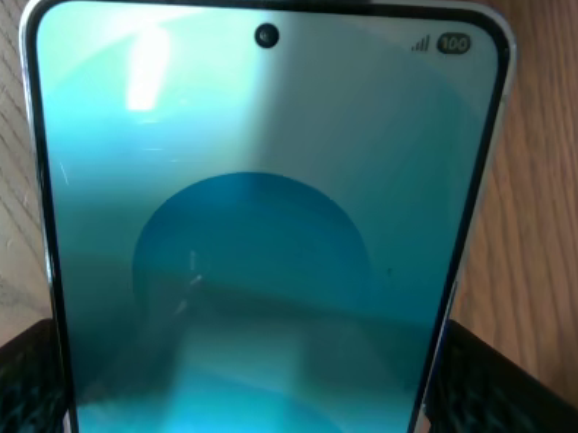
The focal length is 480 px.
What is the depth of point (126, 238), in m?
0.081
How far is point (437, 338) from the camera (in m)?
0.085
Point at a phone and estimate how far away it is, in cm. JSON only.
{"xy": [263, 124], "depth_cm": 7.3}
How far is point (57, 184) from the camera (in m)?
0.078
